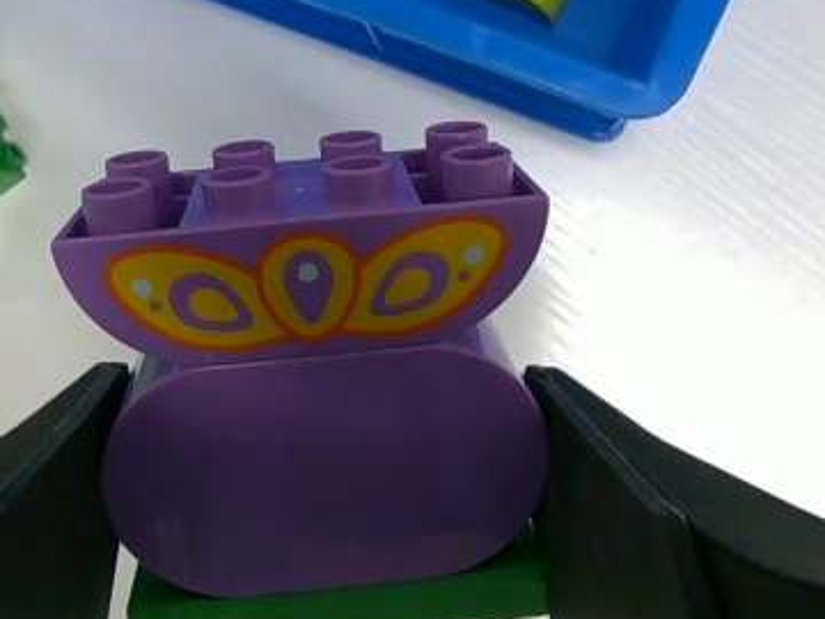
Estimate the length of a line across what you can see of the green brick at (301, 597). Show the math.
Actual size ≈ 6.0 cm
Endpoints: (128, 613), (541, 575)
Size in the image = sqrt((541 - 128)^2 + (613 - 575)^2) = 415 px
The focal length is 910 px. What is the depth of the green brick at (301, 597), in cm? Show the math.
Distance = focal length * actual size / size in the image = 910 * 6.0 / 415 = 13.2 cm
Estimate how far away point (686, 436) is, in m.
0.305
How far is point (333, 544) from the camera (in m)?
0.127
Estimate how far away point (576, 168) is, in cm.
31.2
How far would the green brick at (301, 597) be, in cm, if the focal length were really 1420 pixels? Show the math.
Distance = focal length * actual size / size in the image = 1420 * 6.0 / 415 = 20.5 cm
